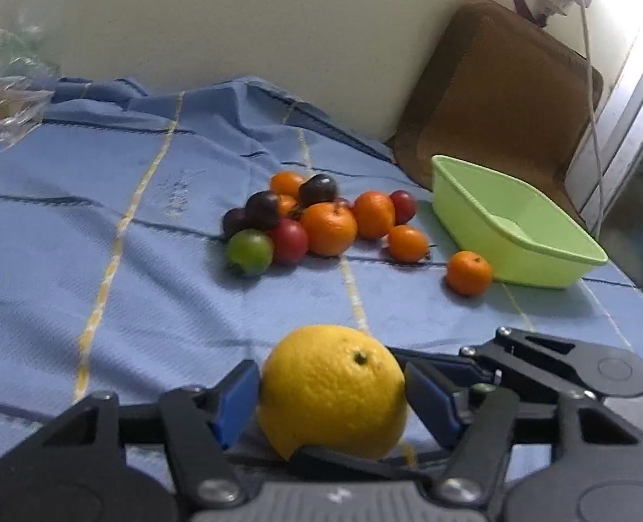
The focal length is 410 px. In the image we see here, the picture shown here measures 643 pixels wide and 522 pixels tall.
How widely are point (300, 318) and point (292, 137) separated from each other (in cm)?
27.9

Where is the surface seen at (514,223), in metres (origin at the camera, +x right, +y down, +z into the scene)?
(0.242, -0.049, 0.474)

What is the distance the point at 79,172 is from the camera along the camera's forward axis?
28.5 cm

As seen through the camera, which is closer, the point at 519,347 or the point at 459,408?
the point at 459,408

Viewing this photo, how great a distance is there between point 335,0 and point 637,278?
68.9 centimetres

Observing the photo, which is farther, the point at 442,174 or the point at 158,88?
the point at 158,88

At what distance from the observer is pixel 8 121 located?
0.293m

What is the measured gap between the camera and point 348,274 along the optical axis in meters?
0.286

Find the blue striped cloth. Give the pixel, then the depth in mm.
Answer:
[54, 253], 212 mm

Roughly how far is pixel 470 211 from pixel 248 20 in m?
0.332

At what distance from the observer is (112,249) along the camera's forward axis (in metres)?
0.231

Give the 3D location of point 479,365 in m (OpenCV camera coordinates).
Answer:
(0.072, 0.047, 0.173)

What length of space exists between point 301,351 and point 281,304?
0.091 meters

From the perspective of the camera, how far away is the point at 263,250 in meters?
0.245

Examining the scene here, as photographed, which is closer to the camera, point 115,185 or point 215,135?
point 115,185

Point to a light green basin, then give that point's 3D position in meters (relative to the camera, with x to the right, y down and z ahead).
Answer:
(566, 275), at (0.235, 0.012, 0.345)

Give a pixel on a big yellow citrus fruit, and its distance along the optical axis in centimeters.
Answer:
[329,390], 14.3 centimeters

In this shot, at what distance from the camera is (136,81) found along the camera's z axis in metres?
0.425

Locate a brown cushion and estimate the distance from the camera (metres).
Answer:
(495, 87), 0.518 metres

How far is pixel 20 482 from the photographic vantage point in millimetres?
50

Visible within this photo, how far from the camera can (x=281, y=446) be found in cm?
15.0
